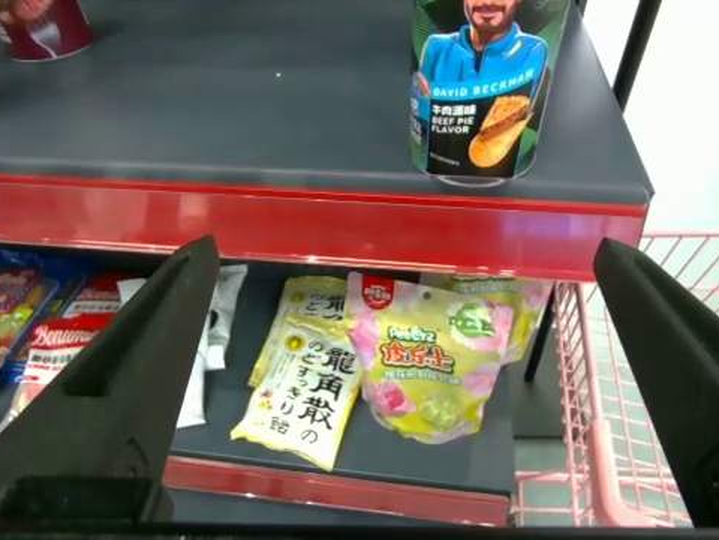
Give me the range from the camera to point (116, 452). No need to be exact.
around 7 cm

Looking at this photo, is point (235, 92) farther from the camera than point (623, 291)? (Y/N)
Y

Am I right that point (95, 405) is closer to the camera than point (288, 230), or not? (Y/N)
Y

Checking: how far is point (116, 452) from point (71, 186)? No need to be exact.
around 24 cm

